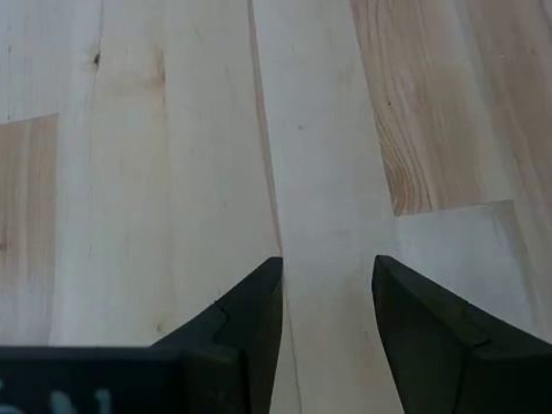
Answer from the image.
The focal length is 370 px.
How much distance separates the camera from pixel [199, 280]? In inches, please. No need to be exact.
6 inches
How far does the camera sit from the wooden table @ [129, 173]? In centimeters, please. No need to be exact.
16 centimeters
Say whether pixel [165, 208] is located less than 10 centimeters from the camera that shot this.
No
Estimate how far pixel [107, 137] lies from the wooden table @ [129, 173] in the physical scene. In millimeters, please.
21 millimeters
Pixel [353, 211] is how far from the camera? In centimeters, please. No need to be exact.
14 centimeters
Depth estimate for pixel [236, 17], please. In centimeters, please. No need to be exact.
17 centimeters
